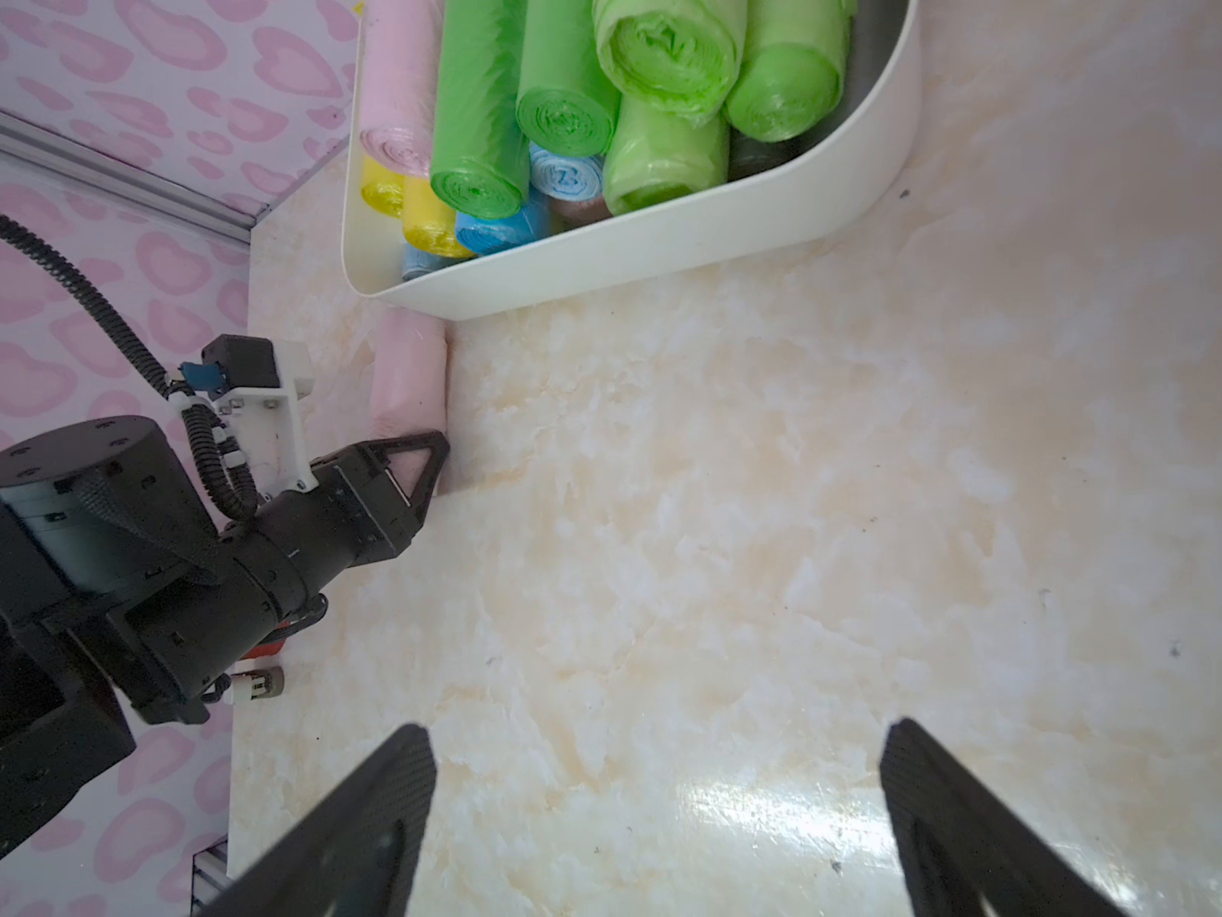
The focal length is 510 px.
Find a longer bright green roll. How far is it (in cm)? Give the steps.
Position in the image: (789, 87)
Edge pixels: (743, 62), (843, 76)
Apparent span = √((843 - 743)² + (76 - 62)²) = 101 px
Real span ≈ 3.9 cm
Distance from the camera = focal length · real span / apparent span = 510 · 3.9 / 101 = 19.7 cm
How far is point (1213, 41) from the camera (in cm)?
18.6
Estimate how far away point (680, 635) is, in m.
0.284
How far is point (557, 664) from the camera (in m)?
0.329
